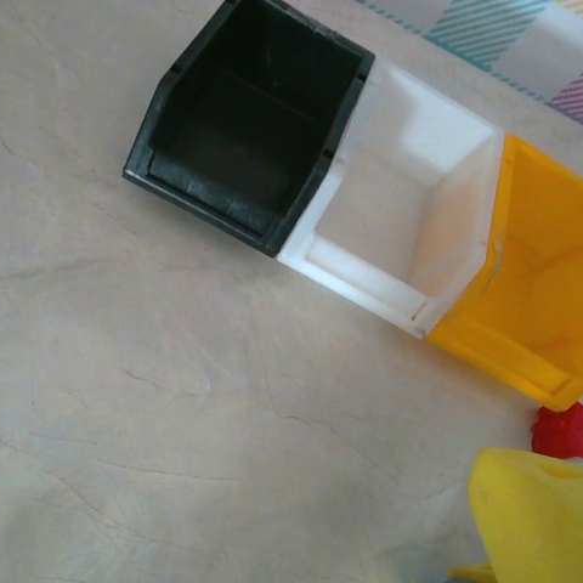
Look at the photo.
Is the orange bin at (537, 318) positioned on the right or on the left of the white container at (391, 233), as seen in the image?
Options: left | right
=> right
If the robot moves its gripper to the right, does the gripper move away from the black bin at (250, 109)?
Options: Yes | No
=> No
Image-space vertical direction needed to move the black bin at (250, 109) onto the white container at (391, 233): up or down?
Options: up | down
=> down
To get the orange bin at (537, 318) onto the black bin at (250, 109), is the required image direction down or up?
Options: down | up
=> up
